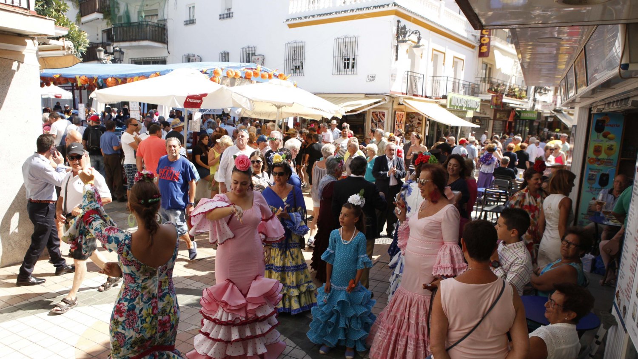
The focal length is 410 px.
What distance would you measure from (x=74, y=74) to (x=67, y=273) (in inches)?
386

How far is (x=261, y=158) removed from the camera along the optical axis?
4.97 metres

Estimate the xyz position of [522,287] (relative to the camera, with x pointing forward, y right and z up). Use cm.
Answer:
(352, 174, -92)

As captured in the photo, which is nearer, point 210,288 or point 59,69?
point 210,288

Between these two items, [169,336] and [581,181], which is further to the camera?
[581,181]

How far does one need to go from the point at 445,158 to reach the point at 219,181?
390 centimetres

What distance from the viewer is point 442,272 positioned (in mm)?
3160

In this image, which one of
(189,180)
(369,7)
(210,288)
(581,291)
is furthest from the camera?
(369,7)

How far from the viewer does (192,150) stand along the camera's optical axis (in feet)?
30.6

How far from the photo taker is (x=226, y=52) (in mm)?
22328

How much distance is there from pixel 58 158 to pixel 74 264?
145 cm

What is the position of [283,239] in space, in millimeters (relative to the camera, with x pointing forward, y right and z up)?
(4625, -399, -676)

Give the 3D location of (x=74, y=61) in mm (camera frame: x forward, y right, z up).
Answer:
(7957, -4719, 2271)

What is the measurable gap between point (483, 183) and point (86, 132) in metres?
9.77

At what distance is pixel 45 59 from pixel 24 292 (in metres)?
5.44

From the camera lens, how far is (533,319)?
10.3 feet

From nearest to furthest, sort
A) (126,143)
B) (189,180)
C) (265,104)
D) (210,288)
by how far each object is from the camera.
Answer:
(210,288), (189,180), (126,143), (265,104)

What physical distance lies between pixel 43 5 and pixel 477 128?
2409cm

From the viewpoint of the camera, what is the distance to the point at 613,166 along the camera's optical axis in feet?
26.7

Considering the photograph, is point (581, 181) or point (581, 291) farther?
point (581, 181)

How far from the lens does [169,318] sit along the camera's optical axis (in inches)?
113

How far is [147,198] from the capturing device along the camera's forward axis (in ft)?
8.70

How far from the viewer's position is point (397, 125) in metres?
18.8
